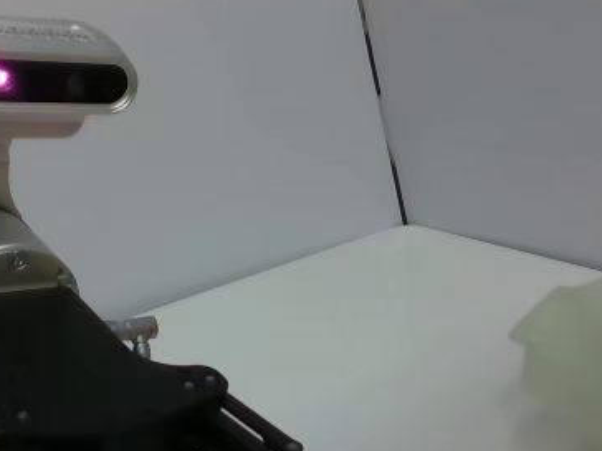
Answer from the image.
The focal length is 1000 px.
1. the depth at the surface at x=492, y=14 in inches?
29.9 in.
2. Need depth of the surface at x=22, y=422 from the camera. In inches, please.
12.3 in.
3. What's the z-distance of the surface at x=182, y=108 from the camera in inches?
34.4 in.
4. Let me know the depth of the surface at x=518, y=385. In inches, please.
22.9 in.
